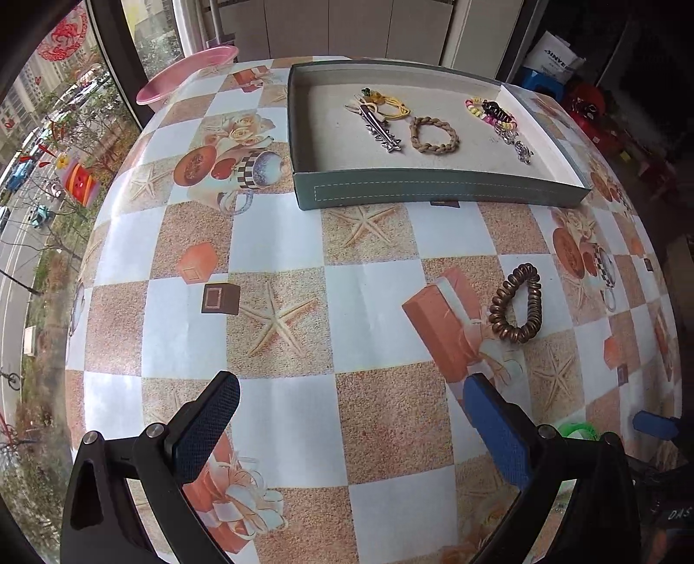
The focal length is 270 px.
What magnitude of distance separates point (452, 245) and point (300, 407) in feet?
0.555

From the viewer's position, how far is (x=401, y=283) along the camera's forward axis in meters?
0.194

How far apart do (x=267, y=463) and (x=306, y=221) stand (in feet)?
0.595

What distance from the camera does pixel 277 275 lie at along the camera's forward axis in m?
0.190

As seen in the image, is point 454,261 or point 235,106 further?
point 235,106

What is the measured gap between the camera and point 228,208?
0.208 meters

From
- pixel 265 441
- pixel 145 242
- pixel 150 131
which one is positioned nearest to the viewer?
pixel 265 441

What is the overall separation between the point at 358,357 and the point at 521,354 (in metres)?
0.133

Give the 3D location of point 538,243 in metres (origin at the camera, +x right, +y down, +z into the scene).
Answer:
(0.190, -0.053, 0.215)

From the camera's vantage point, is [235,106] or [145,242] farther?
[235,106]

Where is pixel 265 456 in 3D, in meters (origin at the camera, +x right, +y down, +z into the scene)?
(-0.055, 0.104, 0.147)

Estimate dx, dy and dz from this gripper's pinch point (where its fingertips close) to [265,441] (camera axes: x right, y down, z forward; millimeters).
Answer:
(-54, 59, 20)

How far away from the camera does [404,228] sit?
20.8 cm

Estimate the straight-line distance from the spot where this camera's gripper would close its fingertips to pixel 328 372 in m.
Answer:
0.044

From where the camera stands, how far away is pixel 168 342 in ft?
0.544

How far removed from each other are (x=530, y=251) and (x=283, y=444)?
10.35 inches

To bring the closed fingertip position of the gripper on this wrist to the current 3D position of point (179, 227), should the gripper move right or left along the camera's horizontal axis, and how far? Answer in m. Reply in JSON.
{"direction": "left", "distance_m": 0.151}

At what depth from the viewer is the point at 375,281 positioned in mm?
193

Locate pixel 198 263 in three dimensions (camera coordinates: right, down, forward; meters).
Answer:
(-0.121, -0.027, 0.189)

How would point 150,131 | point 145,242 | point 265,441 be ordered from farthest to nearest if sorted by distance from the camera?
1. point 150,131
2. point 145,242
3. point 265,441

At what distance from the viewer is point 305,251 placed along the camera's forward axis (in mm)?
198

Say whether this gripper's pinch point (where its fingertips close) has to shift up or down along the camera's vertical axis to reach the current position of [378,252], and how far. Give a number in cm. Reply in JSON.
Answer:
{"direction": "up", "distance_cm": 6.9}

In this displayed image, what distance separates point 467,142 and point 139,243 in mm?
369

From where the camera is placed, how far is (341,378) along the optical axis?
169 mm

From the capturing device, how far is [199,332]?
171mm

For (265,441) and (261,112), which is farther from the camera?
(261,112)

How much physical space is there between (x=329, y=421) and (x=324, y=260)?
0.372 feet
